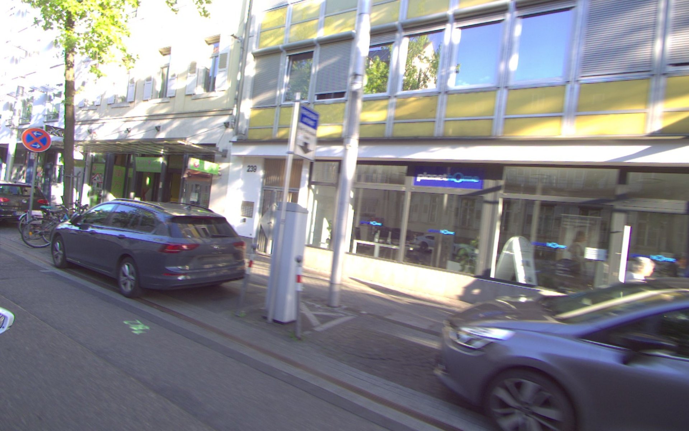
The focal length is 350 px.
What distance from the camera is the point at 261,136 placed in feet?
37.5

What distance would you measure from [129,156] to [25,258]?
36.6ft

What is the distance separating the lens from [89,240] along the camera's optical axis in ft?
20.2

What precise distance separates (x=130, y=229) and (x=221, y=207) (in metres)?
6.69

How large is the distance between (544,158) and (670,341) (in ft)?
13.7

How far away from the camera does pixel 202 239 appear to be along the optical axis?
17.8 feet

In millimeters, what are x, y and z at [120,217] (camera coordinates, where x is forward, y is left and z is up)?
(5956, 3797, 122)

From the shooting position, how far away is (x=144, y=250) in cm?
529

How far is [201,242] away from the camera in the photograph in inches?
214

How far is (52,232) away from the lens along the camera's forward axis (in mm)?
8280

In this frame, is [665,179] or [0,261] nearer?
[0,261]

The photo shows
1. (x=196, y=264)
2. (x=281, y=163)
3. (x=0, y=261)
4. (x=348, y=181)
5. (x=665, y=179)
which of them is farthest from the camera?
(x=281, y=163)

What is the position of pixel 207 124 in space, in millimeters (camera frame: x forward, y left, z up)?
(12790, 5014, 3503)

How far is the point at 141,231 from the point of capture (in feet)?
18.1

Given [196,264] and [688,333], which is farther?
[196,264]

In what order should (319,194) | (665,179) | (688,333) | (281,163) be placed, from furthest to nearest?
(281,163), (319,194), (665,179), (688,333)

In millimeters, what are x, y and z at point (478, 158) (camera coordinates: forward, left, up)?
(7644, -2862, 1382)

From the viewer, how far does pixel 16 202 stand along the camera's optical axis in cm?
1122

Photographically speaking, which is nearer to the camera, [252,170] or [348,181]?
[348,181]

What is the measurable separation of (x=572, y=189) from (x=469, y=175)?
13.1ft

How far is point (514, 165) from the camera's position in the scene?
761 centimetres

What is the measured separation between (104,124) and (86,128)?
173 centimetres

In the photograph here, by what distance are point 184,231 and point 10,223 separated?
39.2 feet
